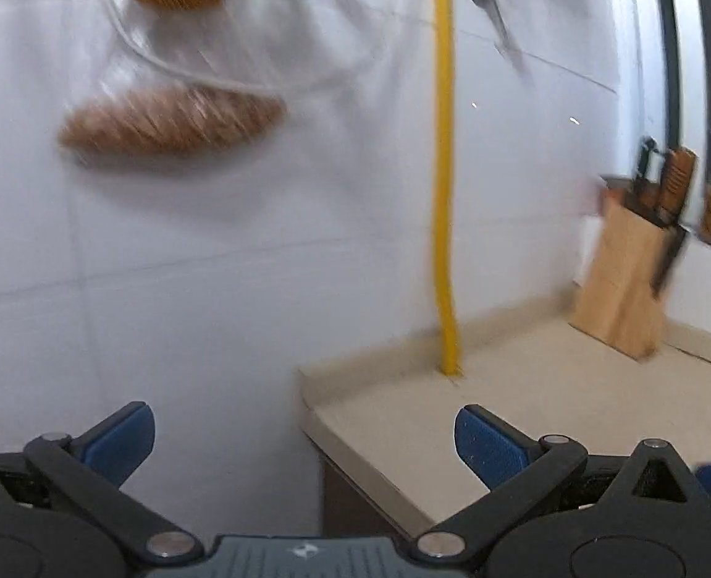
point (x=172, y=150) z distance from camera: 317 mm.
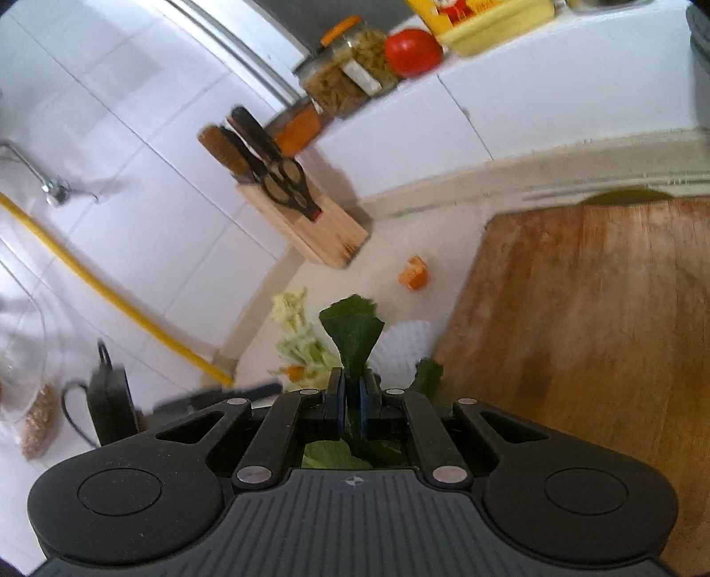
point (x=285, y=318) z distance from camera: 544 mm.
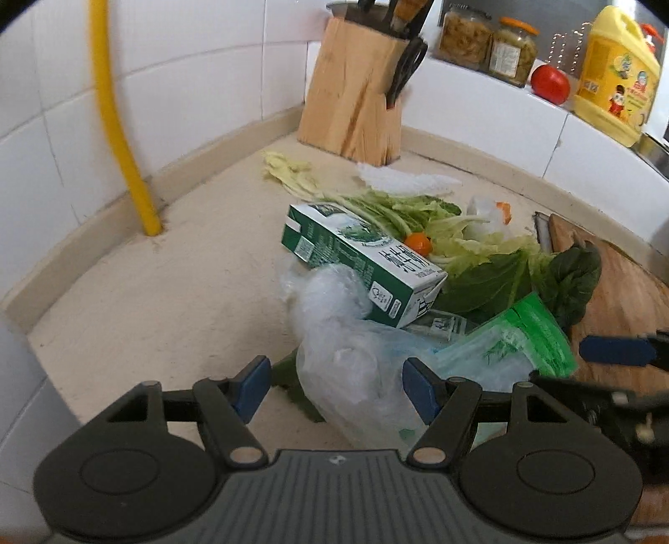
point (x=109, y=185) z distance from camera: 249 mm.
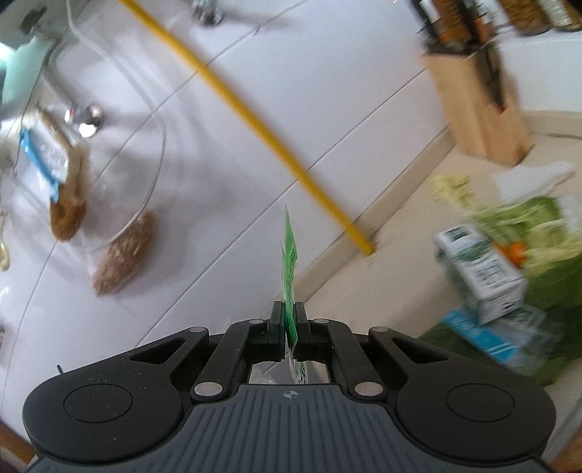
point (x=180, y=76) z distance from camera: 333 mm.
